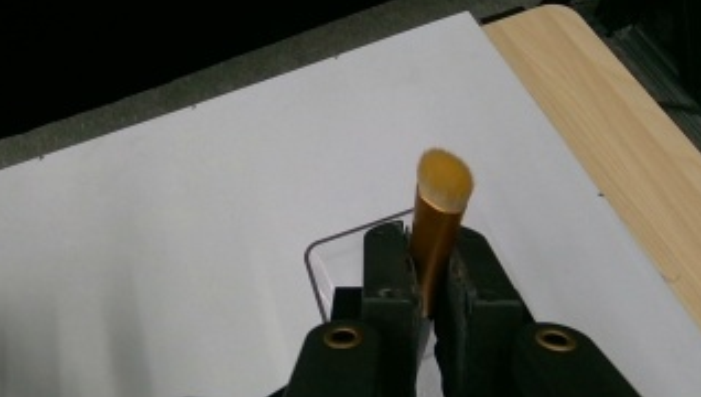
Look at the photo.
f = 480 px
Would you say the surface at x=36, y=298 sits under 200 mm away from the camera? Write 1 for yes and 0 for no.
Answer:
0
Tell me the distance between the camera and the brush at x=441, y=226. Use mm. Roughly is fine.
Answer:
80 mm.
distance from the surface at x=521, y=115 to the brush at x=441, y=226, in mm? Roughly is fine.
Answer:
317 mm.
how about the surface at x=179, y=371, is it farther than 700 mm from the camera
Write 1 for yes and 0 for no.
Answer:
0
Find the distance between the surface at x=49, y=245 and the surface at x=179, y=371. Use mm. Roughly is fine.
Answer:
144 mm.
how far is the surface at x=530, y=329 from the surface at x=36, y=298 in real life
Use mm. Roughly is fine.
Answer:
363 mm.
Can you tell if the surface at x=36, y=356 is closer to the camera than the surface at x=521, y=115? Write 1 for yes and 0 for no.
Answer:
1
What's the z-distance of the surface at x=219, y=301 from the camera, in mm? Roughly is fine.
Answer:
319 mm.
